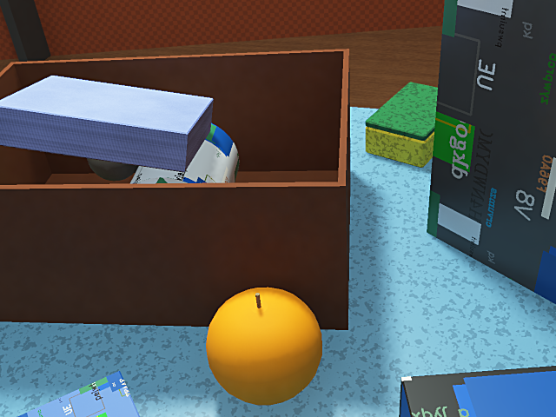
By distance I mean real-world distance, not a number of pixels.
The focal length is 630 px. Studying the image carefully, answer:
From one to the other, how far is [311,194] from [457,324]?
0.485 feet

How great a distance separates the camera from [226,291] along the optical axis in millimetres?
421

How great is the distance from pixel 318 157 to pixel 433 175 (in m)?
0.14

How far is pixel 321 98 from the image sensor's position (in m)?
0.55

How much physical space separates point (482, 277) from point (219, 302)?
0.19m

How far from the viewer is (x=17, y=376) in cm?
42.1

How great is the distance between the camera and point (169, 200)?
38.0 cm

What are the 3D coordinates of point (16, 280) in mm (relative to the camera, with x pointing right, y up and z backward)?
(-182, -50, -436)

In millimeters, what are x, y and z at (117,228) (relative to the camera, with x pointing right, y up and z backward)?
(-102, -13, -398)

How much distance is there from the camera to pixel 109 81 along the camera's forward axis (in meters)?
0.56

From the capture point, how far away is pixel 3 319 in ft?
1.52

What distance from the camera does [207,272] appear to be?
412mm

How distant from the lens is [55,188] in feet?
1.26

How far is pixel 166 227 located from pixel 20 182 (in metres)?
0.24

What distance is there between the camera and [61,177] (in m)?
0.62

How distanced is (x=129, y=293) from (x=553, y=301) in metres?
0.29

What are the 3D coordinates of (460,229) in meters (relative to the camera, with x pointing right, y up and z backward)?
(0.137, -0.016, -0.476)

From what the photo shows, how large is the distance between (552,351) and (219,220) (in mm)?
229
